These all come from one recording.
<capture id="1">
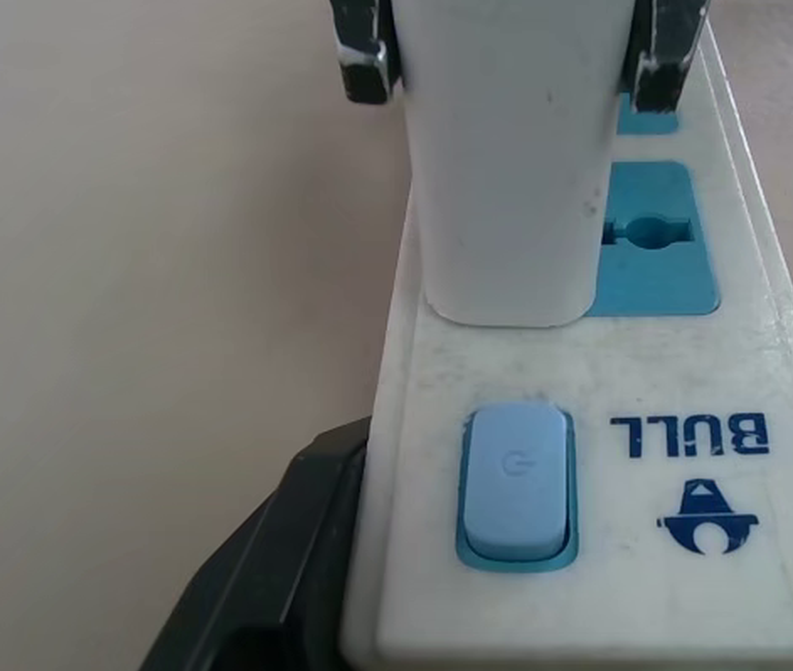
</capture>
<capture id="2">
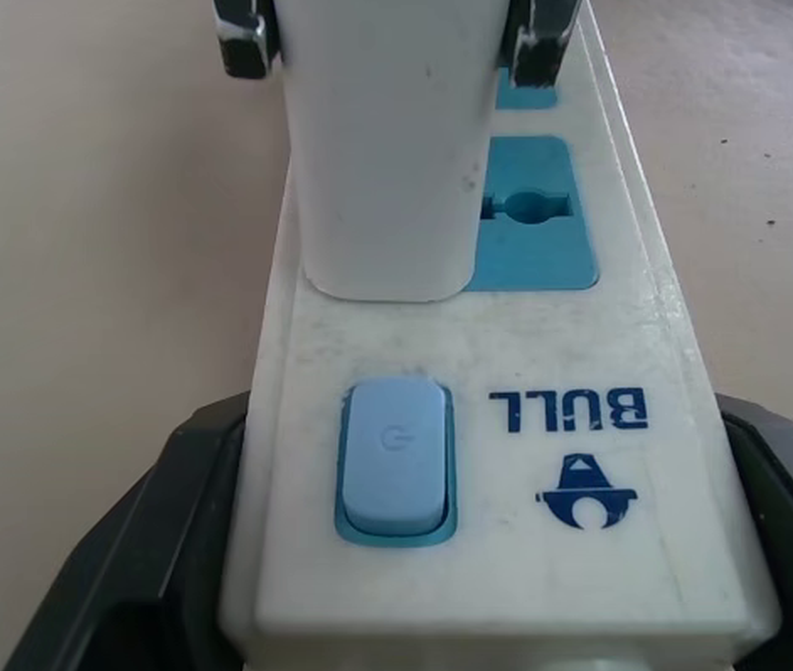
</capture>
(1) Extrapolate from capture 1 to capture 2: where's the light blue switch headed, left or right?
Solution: left
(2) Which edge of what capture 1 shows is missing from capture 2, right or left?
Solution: left
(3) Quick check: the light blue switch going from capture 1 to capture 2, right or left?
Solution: left
